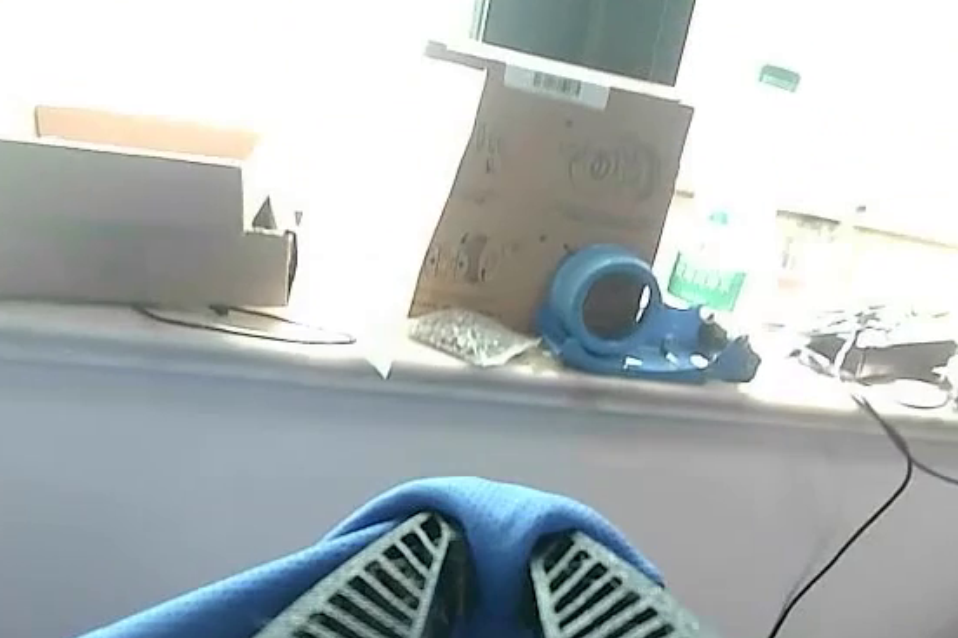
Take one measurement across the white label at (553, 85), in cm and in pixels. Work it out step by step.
True size ≈ 7.8 cm
Edges: (504, 74), (607, 99)
Size in pixels = √((607 − 504)² + (99 − 74)²) = 106 px
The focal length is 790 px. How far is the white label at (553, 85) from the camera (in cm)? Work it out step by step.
Distance from the camera = focal length × true size / size in pixels = 790 × 7.8 / 106 = 58.1 cm
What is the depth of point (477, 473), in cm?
58.6
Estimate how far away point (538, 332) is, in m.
0.611
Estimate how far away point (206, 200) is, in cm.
49.3
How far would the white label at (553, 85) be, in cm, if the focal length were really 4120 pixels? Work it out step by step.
Distance from the camera = focal length × true size / size in pixels = 4120 × 7.8 / 106 = 303.2 cm
